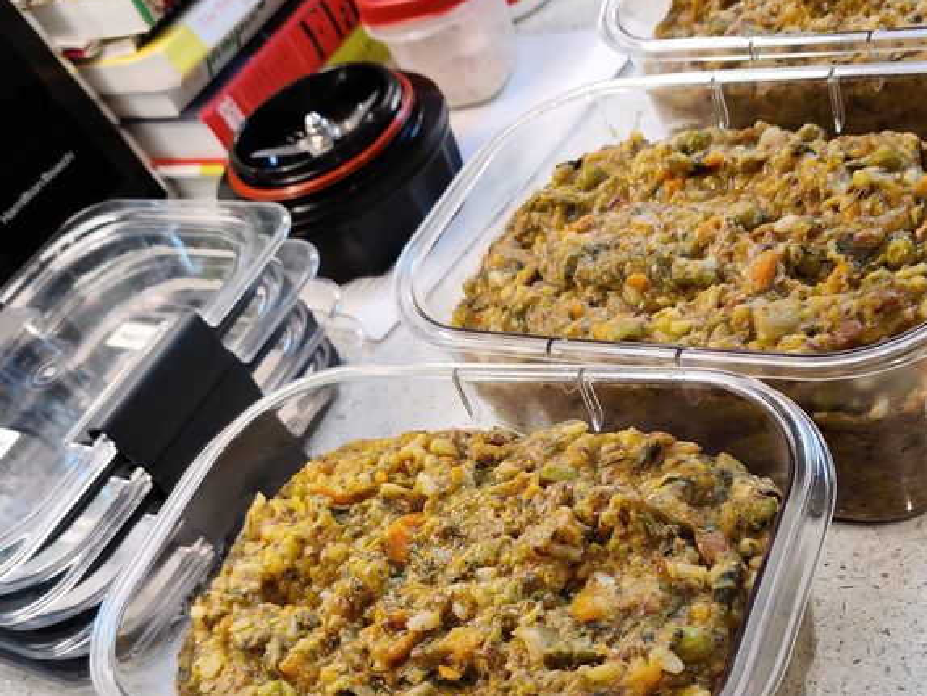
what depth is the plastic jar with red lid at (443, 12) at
25.8 inches
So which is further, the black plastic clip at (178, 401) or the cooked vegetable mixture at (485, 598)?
The black plastic clip
